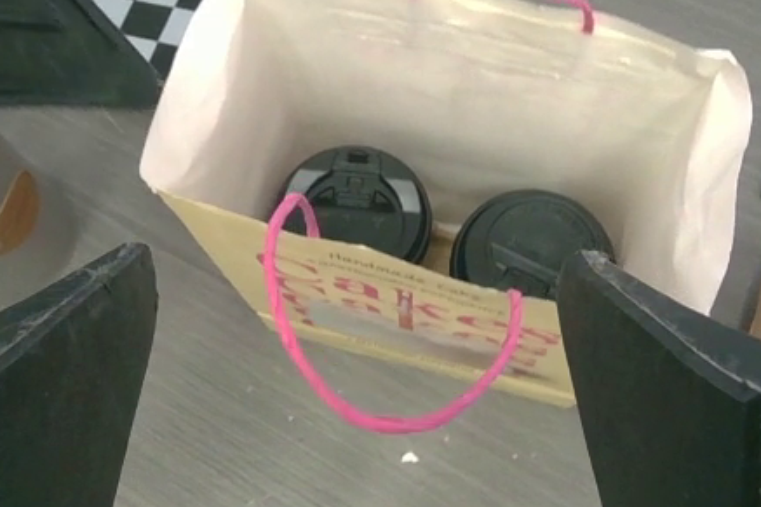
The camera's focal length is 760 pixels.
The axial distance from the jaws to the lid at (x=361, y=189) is 0.188 meters.
